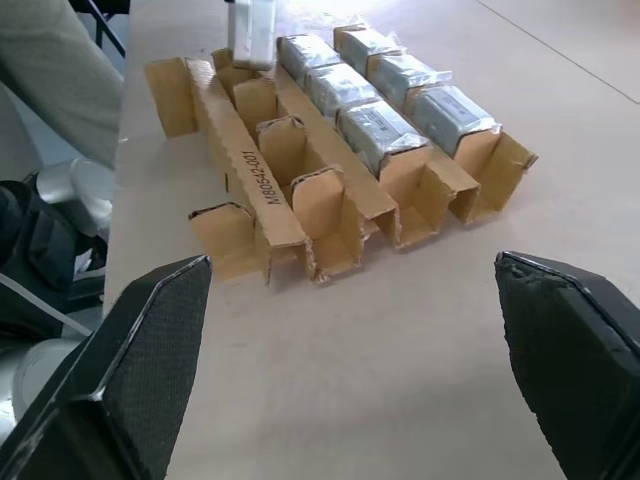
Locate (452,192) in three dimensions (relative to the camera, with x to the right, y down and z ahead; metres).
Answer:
(0.065, -0.022, 0.188)

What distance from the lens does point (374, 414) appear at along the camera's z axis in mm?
150

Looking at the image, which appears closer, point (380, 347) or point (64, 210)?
point (380, 347)

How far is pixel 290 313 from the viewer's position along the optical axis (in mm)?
183

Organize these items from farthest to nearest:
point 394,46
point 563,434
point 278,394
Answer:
point 394,46 → point 278,394 → point 563,434

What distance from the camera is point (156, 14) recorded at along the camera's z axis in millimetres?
453

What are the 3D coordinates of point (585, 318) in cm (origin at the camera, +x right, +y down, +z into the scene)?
(4.5, 1.3, 6.5)

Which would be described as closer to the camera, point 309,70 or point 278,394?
point 278,394

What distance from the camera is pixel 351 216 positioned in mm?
190

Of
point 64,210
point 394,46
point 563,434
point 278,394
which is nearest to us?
point 563,434

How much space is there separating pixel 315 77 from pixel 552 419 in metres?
0.227

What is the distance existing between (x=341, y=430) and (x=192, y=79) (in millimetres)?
230

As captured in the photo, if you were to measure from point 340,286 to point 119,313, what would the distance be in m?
0.134

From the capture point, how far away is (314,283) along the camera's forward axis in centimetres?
19.4

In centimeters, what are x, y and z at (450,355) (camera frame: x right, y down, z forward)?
(5.6, 4.9, 16.4)

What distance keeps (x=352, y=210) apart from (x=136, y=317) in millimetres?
134

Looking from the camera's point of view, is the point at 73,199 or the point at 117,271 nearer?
the point at 117,271

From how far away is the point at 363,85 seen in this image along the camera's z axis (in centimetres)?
23.7

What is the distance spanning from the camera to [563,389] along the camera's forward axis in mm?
70

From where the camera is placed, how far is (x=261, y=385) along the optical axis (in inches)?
6.34

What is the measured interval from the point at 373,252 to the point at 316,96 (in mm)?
109

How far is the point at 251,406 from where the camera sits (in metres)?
0.155

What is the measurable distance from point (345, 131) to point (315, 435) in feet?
0.503
